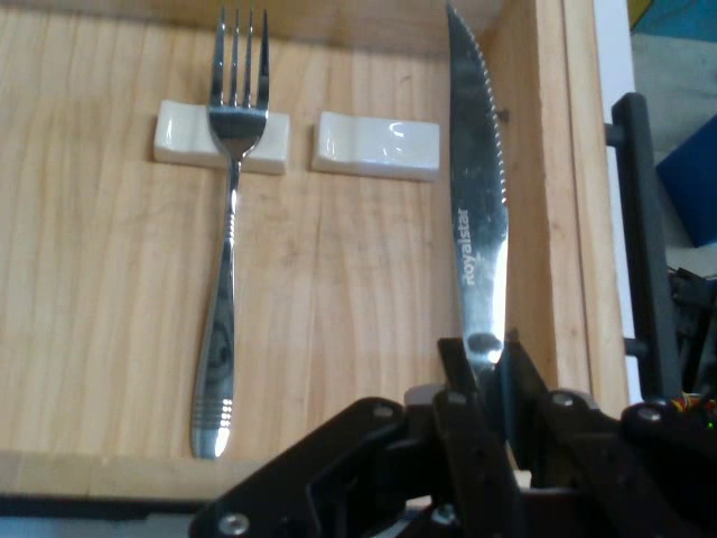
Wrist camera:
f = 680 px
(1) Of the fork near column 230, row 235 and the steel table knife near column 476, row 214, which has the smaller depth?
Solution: the steel table knife
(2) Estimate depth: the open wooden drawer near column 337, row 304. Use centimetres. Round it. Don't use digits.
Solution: thirty-nine centimetres
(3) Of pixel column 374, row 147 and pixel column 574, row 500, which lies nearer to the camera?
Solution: pixel column 574, row 500
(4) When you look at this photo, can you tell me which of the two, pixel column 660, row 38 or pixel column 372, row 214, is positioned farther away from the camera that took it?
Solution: pixel column 660, row 38
